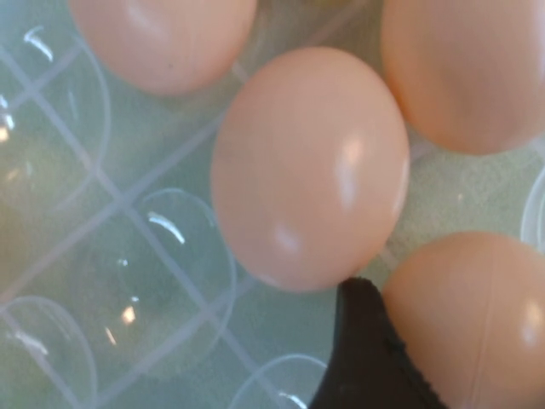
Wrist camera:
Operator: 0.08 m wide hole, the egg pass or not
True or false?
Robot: true
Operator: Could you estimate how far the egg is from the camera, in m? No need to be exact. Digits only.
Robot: 0.10
